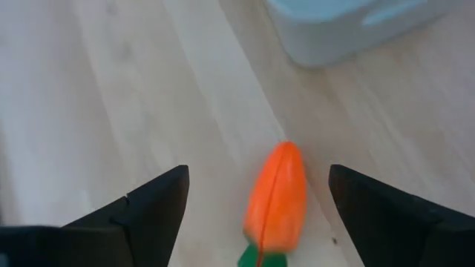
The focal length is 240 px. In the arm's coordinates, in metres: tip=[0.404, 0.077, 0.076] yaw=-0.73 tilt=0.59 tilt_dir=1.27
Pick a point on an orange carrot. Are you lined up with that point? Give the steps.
Orange carrot: at (276, 199)
Spot straight below the gripper: (276, 178)
Error right in the picture ≈ 0.000 m
Error up in the picture ≈ -0.013 m
Picture right, in the arm's axes = (cos(yaw), sin(yaw)) = (cos(-0.73), sin(-0.73)) = (0.745, -0.667)
Picture up, in the arm's axes = (-sin(yaw), cos(yaw)) = (0.667, 0.745)
Move = error right · picture right + error up · picture up = 0.000 · (0.745, -0.667) + (-0.013) · (0.667, 0.745) = (-0.009, -0.010) m
New position = tip + move = (0.404, 0.077) + (-0.009, -0.010) = (0.395, 0.067) m
Distance to move = √((-0.009)² + (-0.010)²) = 0.013 m
Lined up (within 0.02 m)? 0.013 < 0.02, so yes
